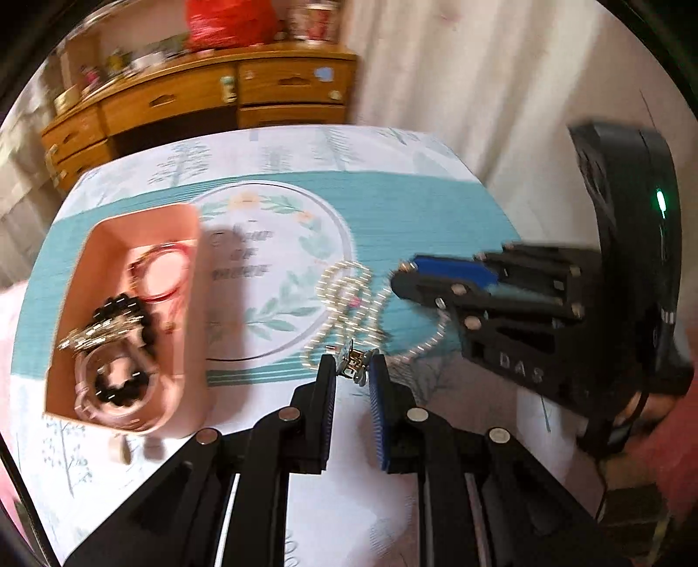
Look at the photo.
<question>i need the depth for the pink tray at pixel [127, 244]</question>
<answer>approx. 19.5 centimetres</answer>
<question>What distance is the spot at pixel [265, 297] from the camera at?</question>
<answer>approx. 20.2 centimetres</answer>
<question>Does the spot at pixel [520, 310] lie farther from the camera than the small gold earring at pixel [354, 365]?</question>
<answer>no</answer>
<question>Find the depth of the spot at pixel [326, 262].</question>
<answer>approx. 22.7 centimetres</answer>
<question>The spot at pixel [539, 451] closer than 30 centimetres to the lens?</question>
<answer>yes</answer>
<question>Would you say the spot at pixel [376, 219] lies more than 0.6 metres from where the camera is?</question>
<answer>no</answer>
